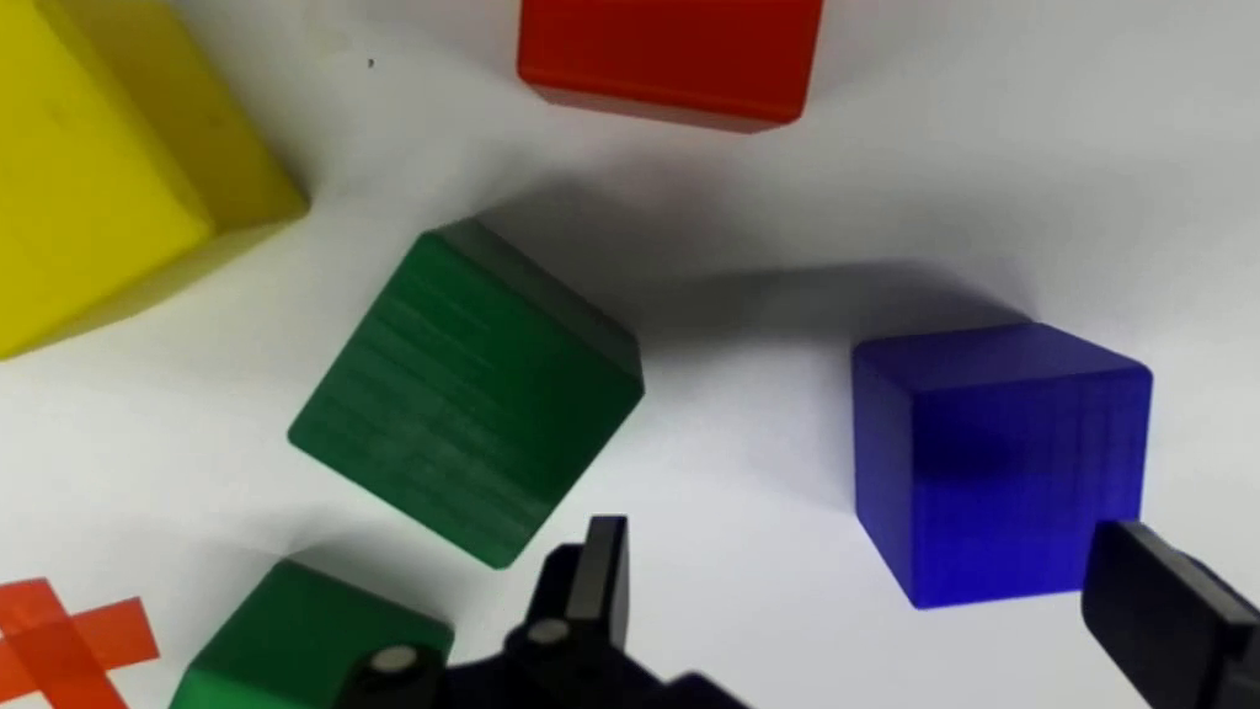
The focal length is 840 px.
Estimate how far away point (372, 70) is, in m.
0.184
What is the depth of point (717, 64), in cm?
14.3
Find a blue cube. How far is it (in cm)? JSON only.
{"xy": [1021, 480], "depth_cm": 17.3}
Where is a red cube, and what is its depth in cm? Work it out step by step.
Location: (669, 49)
Edge pixels: (516, 67), (812, 67)
Apparent size = 812 - 516 = 296 px
Real size ~ 5.0 cm
Depth = focal length * real size / apparent size = 840 * 5.0 / 296 = 14.2 cm
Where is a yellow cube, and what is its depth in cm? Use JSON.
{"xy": [38, 185], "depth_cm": 14.1}
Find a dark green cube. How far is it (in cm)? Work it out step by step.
Location: (466, 394)
Edge pixels: (363, 319), (584, 470)
Apparent size = sqrt((584 - 363)**2 + (470 - 319)**2) = 268 px
Real size ~ 4.9 cm
Depth = focal length * real size / apparent size = 840 * 4.9 / 268 = 15.4 cm
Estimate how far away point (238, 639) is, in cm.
18.6
